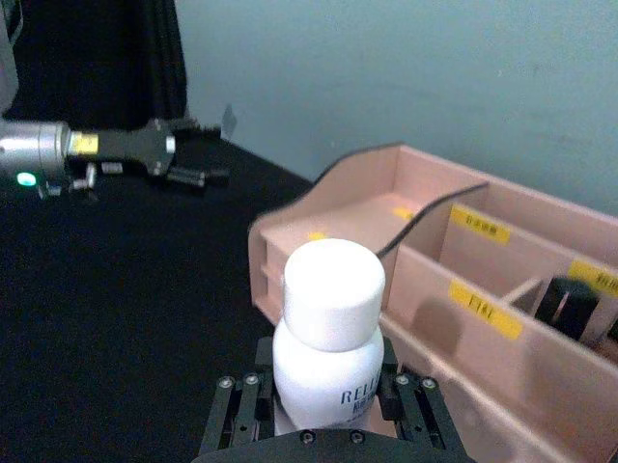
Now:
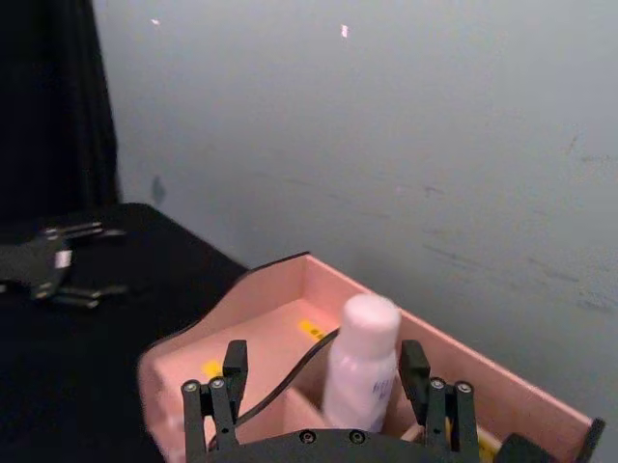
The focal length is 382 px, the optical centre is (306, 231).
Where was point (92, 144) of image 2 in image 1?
[163, 78]
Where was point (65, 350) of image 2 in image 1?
[165, 243]
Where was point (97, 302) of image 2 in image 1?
[203, 182]
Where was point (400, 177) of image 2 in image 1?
[503, 59]
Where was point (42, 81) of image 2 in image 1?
[118, 14]
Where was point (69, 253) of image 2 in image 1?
[174, 142]
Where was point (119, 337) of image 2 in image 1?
[211, 235]
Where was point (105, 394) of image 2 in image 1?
[207, 276]
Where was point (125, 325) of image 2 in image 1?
[214, 227]
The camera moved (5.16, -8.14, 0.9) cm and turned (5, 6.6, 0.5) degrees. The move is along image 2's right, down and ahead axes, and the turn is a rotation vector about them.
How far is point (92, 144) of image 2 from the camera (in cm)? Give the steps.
Match in image 1: (163, 78)
Lens distortion: small
Without the rotation = (163, 78) rotated by (-5, -6.6, -0.5) degrees = (115, 110)
Parallax in y = 110 - 144 = -34 px
Pixels from centre = 110 - 231 = -121 px
Depth = (focal length · move down - pixels from centre · move ahead) / parallax = (382 · (-8.14) - (-121) · 0.9) / (-34) = (-3109.48 - (-108.9)) / (-34) = -3000.58 / (-34) = 88.3 cm
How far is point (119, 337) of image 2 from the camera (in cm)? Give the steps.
Match in image 1: (211, 235)
Lens distortion: small
Without the rotation = (211, 235) rotated by (-5, -6.6, -0.5) degrees = (162, 270)
Parallax in y = 270 - 337 = -67 px
Pixels from centre = 270 - 231 = 39 px
Depth = (focal length · move down - pixels from centre · move ahead) / parallax = (382 · (-8.14) - 39 · 0.9) / (-67) = (-3109.48 - 35.1) / (-67) = -3144.58 / (-67) = 46.9 cm
